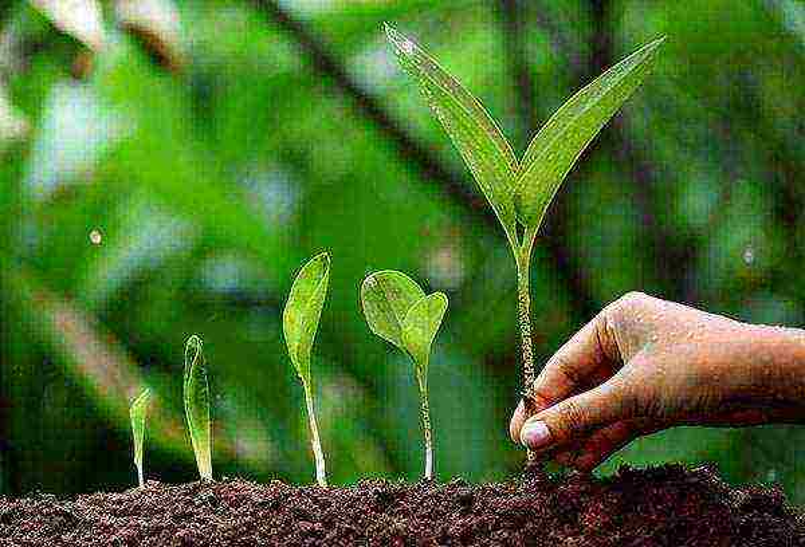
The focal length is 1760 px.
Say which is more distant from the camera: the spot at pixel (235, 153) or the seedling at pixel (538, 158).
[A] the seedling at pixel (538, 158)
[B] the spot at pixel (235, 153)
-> [B]
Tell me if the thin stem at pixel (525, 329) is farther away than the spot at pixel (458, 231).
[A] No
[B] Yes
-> [A]
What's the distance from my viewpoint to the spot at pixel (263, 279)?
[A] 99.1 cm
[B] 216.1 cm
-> [A]
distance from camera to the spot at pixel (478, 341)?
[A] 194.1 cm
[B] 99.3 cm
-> [B]
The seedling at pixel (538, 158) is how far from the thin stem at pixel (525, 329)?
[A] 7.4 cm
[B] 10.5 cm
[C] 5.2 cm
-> [A]
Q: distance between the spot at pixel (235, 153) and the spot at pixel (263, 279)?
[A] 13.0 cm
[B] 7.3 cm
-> [B]
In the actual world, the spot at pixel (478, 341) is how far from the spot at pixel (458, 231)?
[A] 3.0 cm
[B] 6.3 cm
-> [B]
